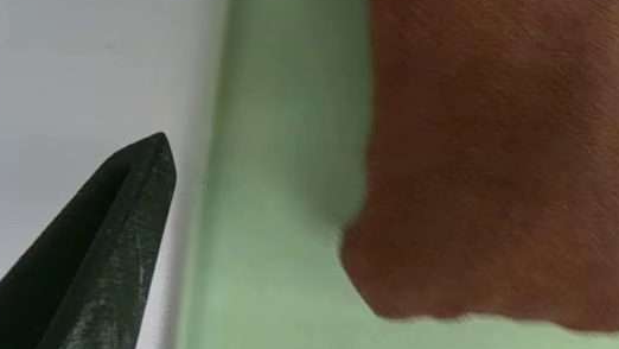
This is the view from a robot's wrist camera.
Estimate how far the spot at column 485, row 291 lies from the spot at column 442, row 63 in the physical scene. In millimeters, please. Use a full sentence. A string stretched from the spot at column 442, row 63 to the spot at column 485, row 291 would measure 55 mm.
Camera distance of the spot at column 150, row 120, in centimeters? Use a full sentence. The depth of the spot at column 150, row 120 is 23.7 cm.
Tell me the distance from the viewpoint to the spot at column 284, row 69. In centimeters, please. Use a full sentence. From the viewpoint of this photo, the spot at column 284, row 69 is 23.4 cm away.
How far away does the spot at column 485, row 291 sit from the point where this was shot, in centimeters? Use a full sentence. The camera is separated from the spot at column 485, row 291 by 18.0 cm.
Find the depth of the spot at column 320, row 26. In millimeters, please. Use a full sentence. Seen from the camera, the spot at column 320, row 26 lies at a depth of 234 mm.
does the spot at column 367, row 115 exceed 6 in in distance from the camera Yes.
